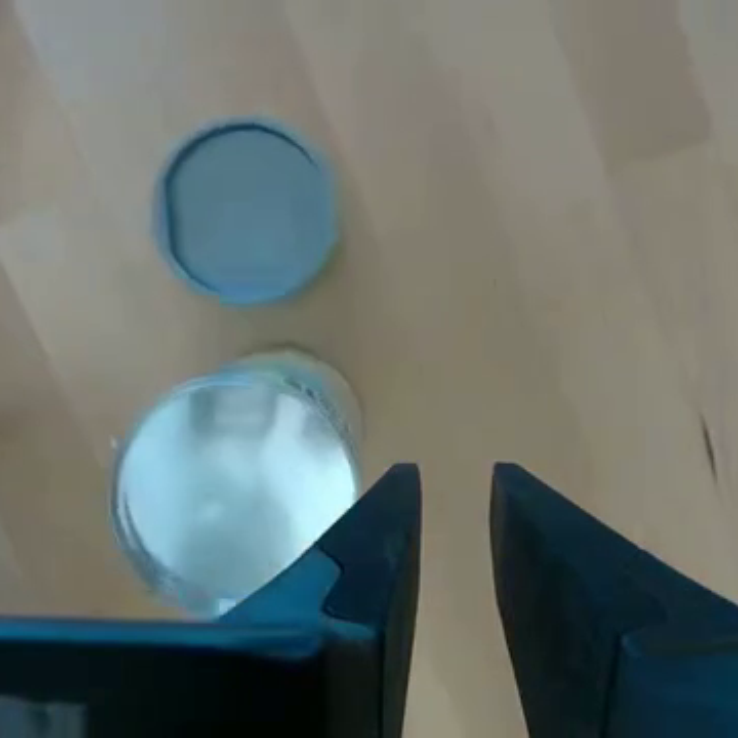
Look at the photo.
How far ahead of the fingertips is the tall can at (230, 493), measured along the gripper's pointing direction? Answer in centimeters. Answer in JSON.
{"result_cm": 6.1}

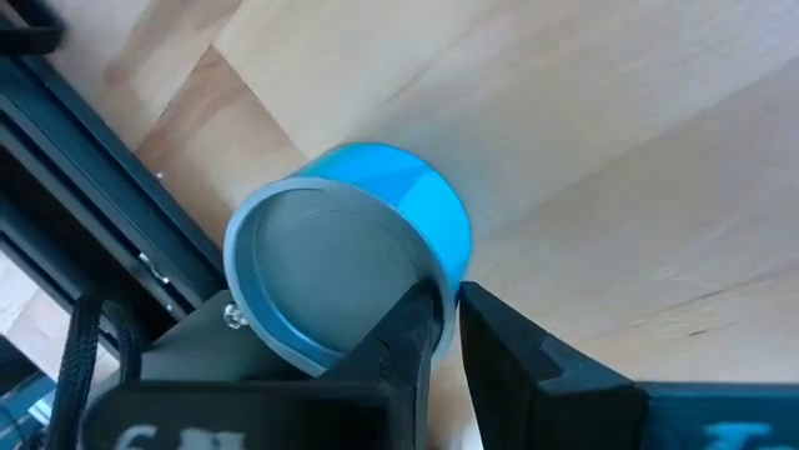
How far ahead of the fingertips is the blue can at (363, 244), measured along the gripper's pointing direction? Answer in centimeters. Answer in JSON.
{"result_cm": 0.8}

